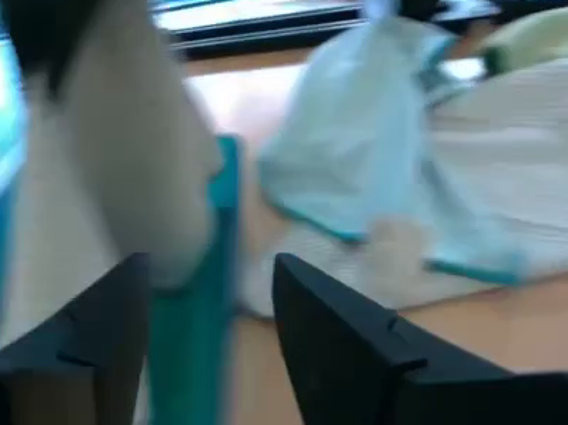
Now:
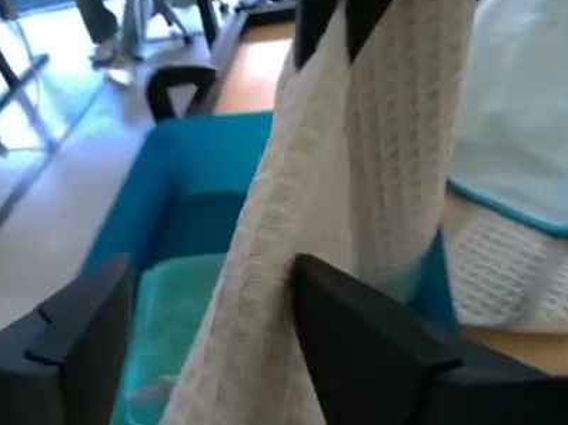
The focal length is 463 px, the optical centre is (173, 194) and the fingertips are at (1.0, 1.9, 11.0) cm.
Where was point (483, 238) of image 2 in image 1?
[295, 246]
